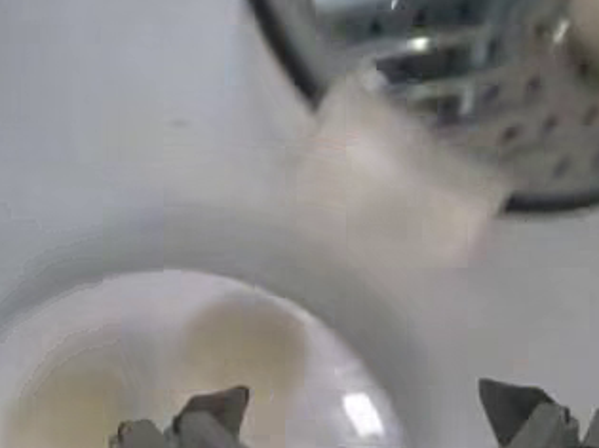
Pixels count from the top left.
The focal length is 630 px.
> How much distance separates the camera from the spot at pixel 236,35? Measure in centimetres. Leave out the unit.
45.9
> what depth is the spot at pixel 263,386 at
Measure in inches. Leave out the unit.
16.6
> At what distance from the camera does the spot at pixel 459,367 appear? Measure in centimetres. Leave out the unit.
44.7
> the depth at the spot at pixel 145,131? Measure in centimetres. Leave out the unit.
44.4
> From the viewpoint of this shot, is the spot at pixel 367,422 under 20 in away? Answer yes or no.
Yes.
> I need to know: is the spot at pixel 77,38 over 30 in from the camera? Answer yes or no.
No.
